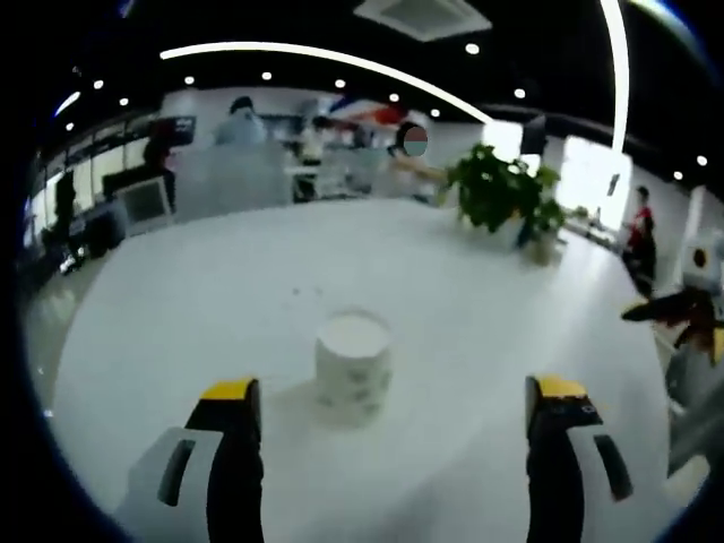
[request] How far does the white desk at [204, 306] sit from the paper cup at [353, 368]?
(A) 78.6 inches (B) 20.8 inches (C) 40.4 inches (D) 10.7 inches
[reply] D
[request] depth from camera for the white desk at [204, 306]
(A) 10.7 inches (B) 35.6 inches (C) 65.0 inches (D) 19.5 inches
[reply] A
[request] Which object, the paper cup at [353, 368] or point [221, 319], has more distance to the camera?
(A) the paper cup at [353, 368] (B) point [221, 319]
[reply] B
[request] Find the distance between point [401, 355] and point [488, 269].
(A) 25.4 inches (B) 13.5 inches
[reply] B
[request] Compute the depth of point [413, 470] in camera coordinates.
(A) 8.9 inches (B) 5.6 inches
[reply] B
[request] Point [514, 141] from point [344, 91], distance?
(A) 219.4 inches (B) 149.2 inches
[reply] B
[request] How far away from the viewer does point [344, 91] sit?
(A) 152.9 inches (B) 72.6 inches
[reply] A
